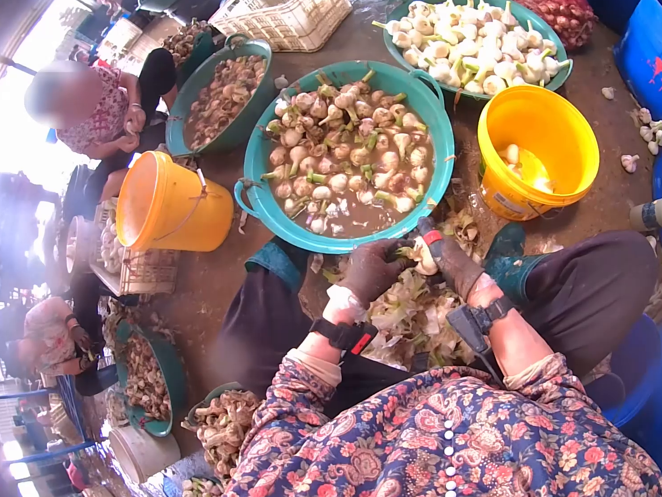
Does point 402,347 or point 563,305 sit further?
point 402,347

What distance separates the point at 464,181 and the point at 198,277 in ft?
3.21

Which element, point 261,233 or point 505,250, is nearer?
point 505,250

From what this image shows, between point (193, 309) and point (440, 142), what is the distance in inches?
39.53

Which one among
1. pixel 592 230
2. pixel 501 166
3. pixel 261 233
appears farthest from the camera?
pixel 261 233

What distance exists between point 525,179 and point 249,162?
0.77 m

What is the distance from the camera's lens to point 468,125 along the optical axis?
0.66 metres

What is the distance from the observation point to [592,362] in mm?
235

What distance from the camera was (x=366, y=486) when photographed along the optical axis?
0.524ft

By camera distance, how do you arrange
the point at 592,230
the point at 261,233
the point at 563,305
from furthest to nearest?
the point at 261,233 > the point at 592,230 > the point at 563,305

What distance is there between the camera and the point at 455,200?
661 mm

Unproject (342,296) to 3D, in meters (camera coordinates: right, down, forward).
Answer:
(0.016, 0.066, 0.376)

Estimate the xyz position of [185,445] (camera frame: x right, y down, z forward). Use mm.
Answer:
(-717, 887, 907)

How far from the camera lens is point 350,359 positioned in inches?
18.70

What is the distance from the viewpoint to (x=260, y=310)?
1.665 ft

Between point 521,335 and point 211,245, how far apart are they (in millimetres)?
932

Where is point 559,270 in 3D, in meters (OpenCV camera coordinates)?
(0.338, 0.028, 0.306)

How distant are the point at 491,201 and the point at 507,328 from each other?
0.42 meters

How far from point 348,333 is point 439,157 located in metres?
0.45

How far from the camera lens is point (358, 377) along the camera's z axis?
16.01 inches

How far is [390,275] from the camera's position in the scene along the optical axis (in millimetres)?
390

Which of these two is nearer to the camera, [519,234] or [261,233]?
[519,234]

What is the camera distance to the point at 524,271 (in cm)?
38.7
